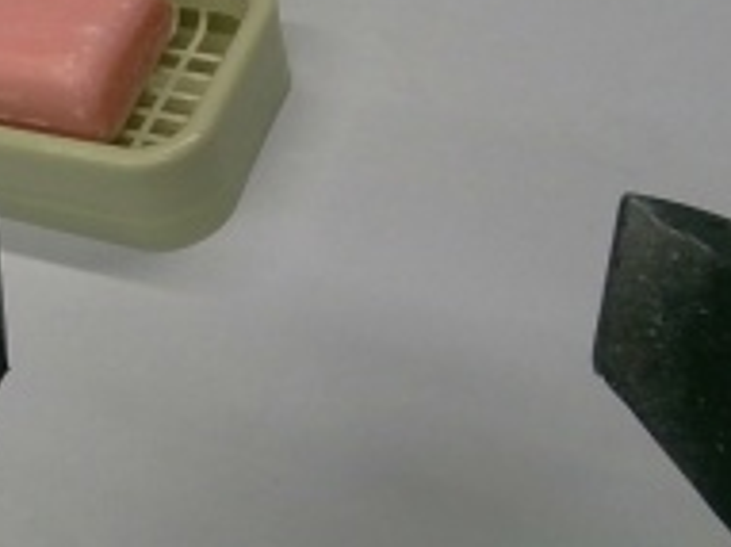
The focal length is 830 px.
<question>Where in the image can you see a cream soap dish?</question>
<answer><208, 166></answer>
